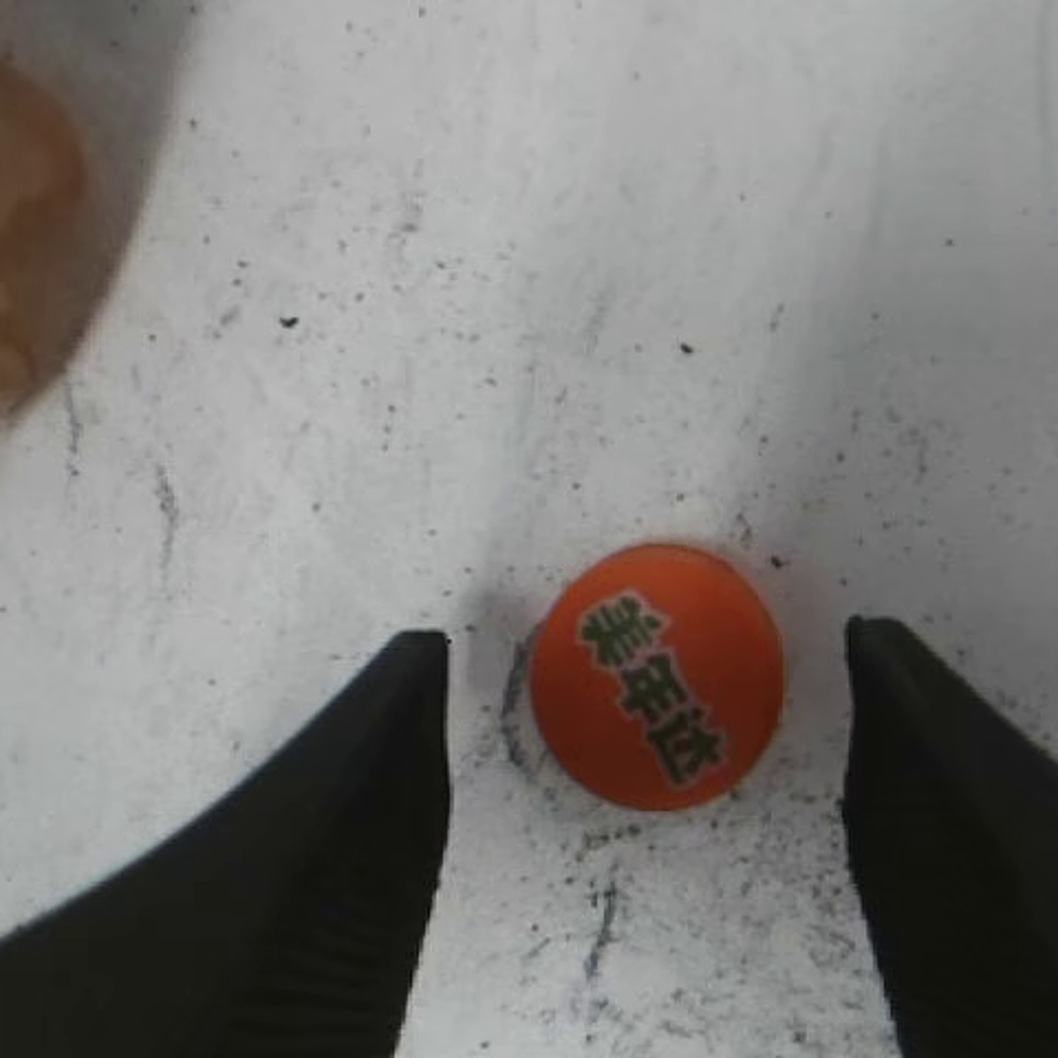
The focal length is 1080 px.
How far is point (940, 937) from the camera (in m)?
0.09
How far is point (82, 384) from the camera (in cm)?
13.9
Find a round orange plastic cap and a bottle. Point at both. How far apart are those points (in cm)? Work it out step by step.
Round orange plastic cap: at (660, 662), depth ≈ 11.9 cm
Bottle: at (18, 181), depth ≈ 12.3 cm
Difference in the image plane ≈ 9.0 cm
Depth difference = 12.3 - 11.9 = 0.4 cm
Total distance = sqrt(difference in the image plane^2 + depth difference^2) = sqrt(9.0^2 + 0.4^2) = 9.0 cm
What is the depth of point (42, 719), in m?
0.14
